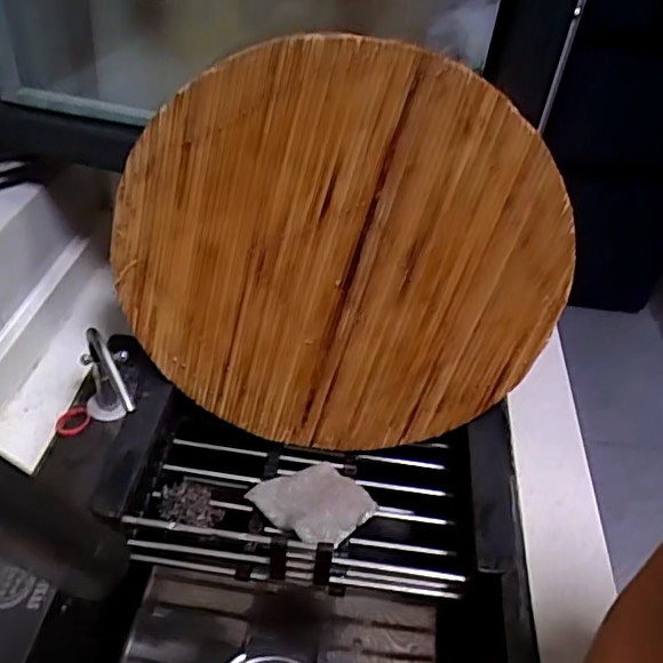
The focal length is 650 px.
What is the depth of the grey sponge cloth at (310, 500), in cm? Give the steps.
Endpoints: (265, 481), (336, 548)
Physical size: about 10.1 cm
Apparent size = sqrt((336 - 265)^2 + (548 - 481)^2) = 98 px
Depth = focal length * physical size / apparent size = 650 * 10.1 / 98 = 67.0 cm
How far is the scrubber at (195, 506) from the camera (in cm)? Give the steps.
Endpoints: (158, 511), (224, 511)
Physical size: about 6.7 cm
Apparent size = 224 - 158 = 66 px
Depth = focal length * physical size / apparent size = 650 * 6.7 / 66 = 66.0 cm
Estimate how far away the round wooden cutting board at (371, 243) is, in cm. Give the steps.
Endpoints: (110, 243), (573, 243)
Physical size: about 42.6 cm
Apparent size = 573 - 110 = 463 px
Depth = focal length * physical size / apparent size = 650 * 42.6 / 463 = 59.8 cm
